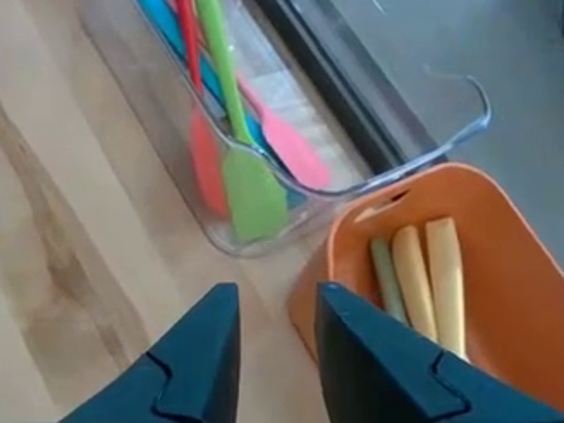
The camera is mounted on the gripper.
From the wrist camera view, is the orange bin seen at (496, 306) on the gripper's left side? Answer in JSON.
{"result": false}

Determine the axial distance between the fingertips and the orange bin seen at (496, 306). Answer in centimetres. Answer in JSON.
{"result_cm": 22.5}

